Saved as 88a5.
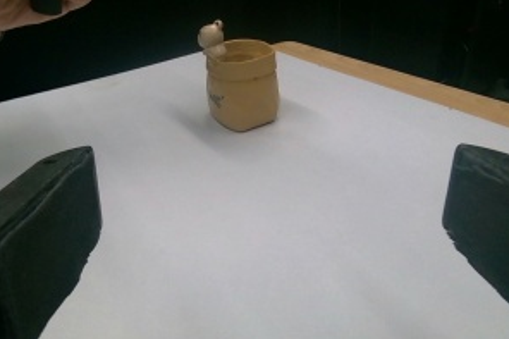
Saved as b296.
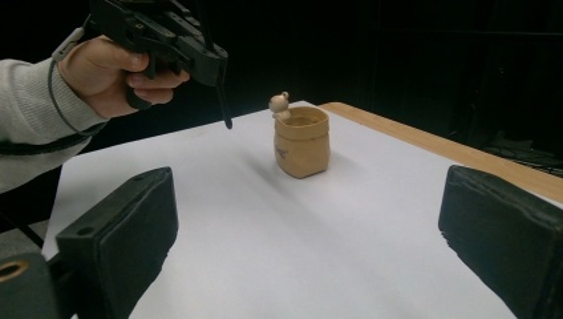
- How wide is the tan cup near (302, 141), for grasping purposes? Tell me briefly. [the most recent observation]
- It's about 7.1 cm across.
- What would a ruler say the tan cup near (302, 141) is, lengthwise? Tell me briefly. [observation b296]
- 10.4 cm or so.
